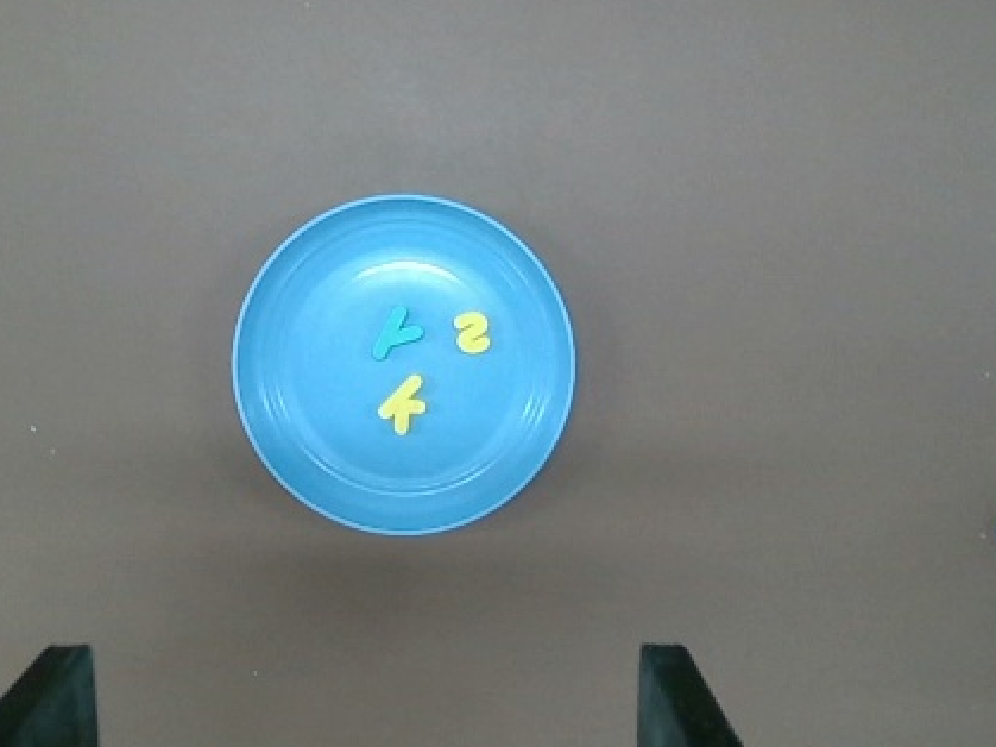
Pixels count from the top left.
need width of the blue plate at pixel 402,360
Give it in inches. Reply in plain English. Best guess: 7.7 inches.
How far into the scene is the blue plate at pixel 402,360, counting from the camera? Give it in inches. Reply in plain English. Depth: 21.5 inches.
